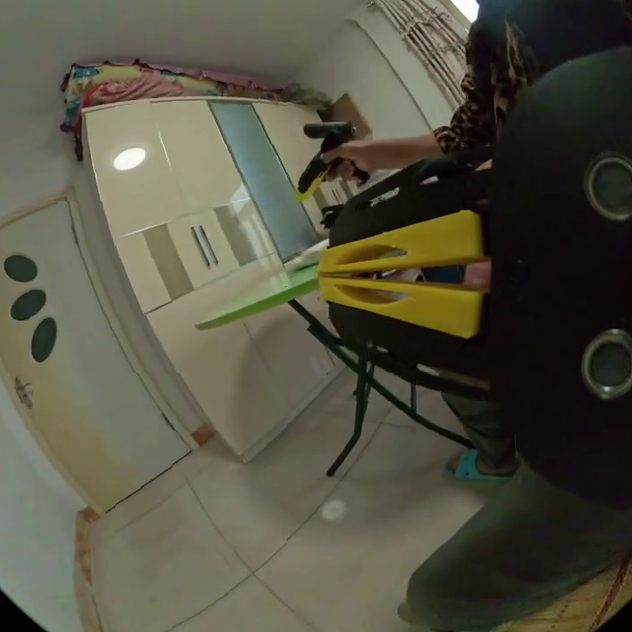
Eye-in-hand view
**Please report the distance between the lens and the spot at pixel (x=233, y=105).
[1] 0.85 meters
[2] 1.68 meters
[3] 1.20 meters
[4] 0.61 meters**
[2]

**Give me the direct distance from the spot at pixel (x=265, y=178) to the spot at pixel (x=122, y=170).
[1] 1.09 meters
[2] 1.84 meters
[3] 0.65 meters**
[1]

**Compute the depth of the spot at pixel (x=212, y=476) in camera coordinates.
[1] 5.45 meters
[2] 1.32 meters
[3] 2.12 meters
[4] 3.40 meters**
[2]

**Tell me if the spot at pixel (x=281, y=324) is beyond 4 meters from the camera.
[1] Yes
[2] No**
[2]

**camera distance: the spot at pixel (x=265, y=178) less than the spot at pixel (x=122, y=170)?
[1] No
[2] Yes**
[1]

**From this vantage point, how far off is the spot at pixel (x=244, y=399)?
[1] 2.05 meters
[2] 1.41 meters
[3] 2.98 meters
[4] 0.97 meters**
[2]

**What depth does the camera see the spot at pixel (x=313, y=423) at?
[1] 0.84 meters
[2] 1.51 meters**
[2]

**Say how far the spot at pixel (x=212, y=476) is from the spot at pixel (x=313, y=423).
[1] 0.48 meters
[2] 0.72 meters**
[2]

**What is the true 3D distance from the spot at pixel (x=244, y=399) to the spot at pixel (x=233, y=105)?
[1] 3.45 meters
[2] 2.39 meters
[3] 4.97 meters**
[2]

